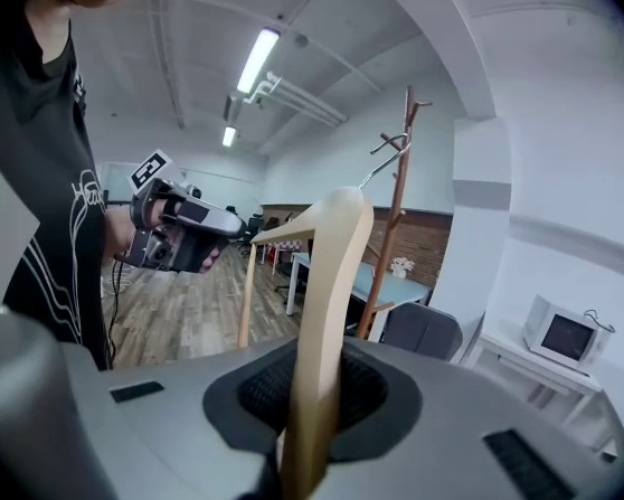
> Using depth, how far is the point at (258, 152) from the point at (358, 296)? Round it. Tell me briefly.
Somewhere around 5.6 meters.
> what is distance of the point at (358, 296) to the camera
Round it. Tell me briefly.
Close to 1.1 meters.
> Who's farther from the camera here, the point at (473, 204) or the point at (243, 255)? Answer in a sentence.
The point at (243, 255) is further.
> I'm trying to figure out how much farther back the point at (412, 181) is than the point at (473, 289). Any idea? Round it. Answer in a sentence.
I'd say 0.5 meters.
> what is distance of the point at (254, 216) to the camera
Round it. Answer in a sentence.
The depth is 5.3 meters.
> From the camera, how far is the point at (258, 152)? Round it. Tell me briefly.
About 5.0 meters.
